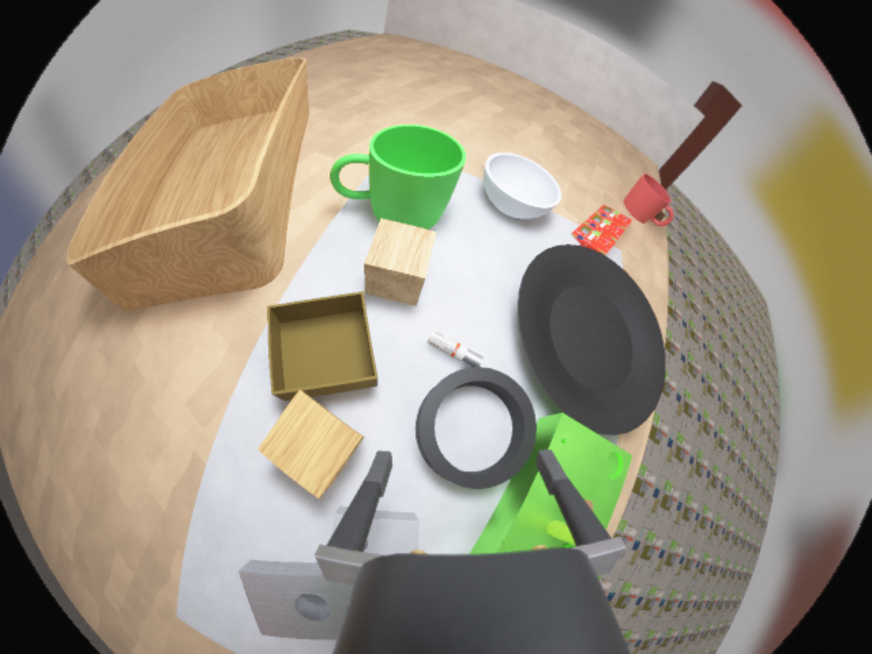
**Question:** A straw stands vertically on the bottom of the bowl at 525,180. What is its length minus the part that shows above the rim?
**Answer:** 4.0 cm.

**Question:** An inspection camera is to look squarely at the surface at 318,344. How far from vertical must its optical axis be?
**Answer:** 0 degrees.

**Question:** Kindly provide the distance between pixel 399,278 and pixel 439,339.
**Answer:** 6.2 cm.

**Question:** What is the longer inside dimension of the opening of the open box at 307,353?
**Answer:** 7.7 cm.

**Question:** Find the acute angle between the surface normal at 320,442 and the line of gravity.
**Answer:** 0 degrees.

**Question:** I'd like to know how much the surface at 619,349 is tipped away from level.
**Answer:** 0 degrees.

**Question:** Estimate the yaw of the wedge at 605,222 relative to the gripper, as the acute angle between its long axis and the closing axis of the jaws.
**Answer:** 44 degrees.

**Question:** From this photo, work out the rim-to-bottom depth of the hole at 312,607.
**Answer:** 2.6 cm.

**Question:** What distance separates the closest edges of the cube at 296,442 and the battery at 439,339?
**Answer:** 9.6 cm.

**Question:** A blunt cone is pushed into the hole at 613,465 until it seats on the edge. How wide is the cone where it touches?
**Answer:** 2.6 cm.

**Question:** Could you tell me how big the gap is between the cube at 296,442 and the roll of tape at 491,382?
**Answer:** 4.2 cm.

